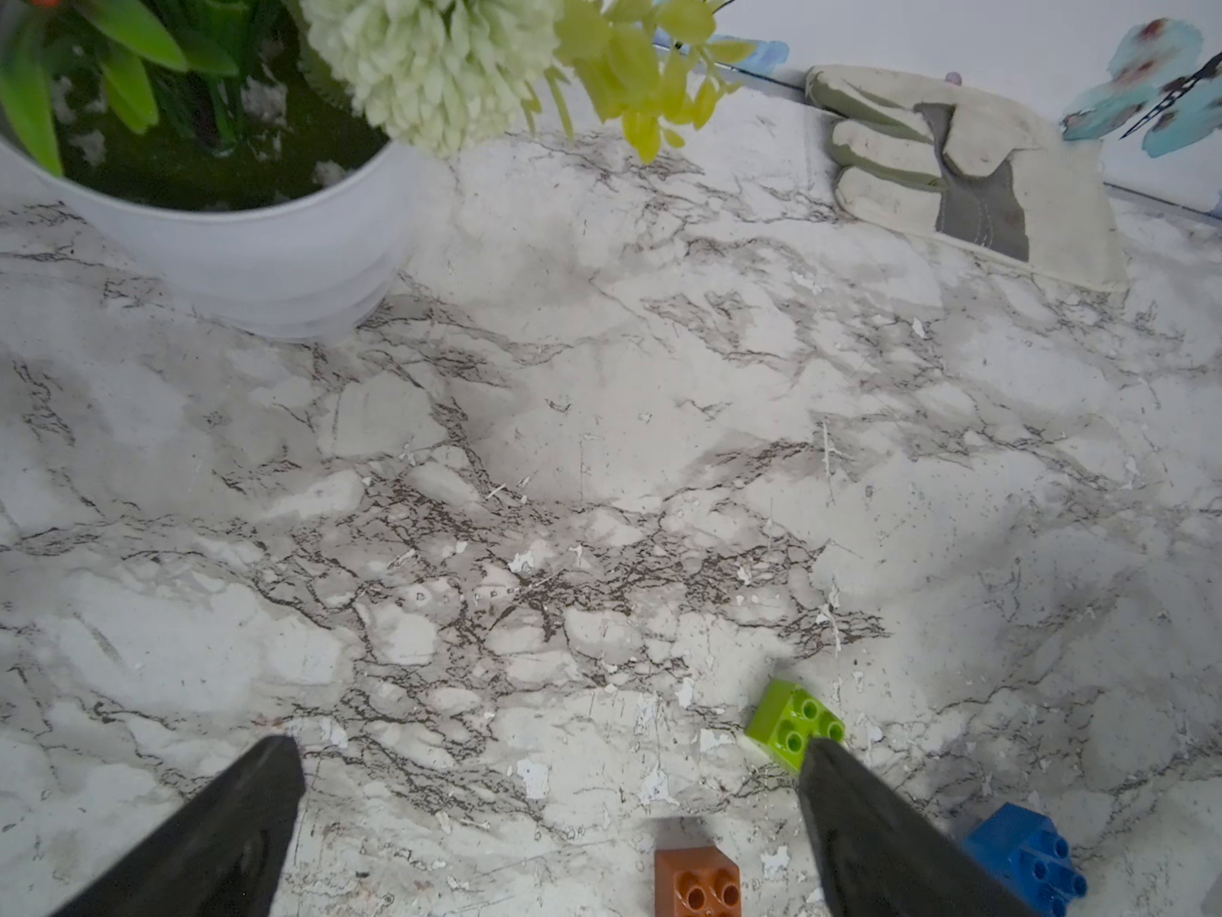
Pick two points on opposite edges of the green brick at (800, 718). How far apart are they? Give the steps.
Physical span ≈ 3.4 cm
Opposite edges: (770, 756), (817, 698)
Span in pixels = sqrt((817 - 770)^2 + (756 - 698)^2) = 75 px
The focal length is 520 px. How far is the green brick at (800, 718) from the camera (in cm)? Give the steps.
Depth = focal length * physical span / span in pixels = 520 * 3.4 / 75 = 23.6 cm
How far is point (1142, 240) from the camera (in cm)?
39.3
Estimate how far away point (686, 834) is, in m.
0.238
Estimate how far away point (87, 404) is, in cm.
22.2
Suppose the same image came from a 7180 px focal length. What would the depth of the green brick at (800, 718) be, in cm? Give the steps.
Depth = focal length * physical span / span in pixels = 7180 * 3.4 / 75 = 325.5 cm
